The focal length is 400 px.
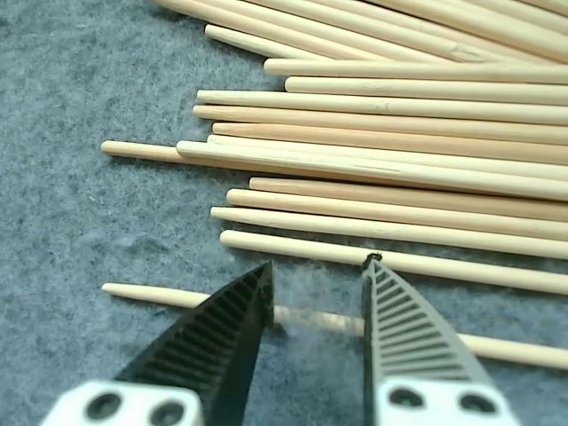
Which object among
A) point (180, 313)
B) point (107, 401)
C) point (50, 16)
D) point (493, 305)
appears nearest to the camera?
point (107, 401)

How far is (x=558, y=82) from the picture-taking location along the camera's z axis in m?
0.12

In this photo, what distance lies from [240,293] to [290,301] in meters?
0.03

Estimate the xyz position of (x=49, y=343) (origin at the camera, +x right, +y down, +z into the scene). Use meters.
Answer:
(-0.090, 0.050, 0.155)

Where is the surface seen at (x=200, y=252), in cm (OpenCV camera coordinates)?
(-3.0, 1.5, 14.6)

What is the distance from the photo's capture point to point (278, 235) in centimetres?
14.1

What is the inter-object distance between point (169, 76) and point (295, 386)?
123 millimetres

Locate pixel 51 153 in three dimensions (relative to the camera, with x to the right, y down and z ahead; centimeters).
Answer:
(-9.4, -2.4, 16.4)

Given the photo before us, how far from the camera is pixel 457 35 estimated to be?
131 millimetres

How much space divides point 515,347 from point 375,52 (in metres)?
0.10

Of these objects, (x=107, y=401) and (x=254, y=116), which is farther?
(x=254, y=116)

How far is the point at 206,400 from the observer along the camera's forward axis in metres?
0.08

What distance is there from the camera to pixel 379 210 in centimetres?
13.1

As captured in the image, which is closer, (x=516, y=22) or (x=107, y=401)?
(x=107, y=401)

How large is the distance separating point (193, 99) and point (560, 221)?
130mm

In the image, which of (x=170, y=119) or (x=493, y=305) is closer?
(x=493, y=305)

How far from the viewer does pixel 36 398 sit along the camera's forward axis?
15.3 cm

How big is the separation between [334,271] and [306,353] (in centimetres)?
2.9

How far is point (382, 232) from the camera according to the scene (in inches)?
5.12

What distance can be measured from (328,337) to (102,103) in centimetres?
12.5

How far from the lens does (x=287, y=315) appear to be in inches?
5.41

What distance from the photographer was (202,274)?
0.476ft

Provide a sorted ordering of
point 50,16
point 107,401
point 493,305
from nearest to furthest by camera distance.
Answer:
point 107,401, point 493,305, point 50,16
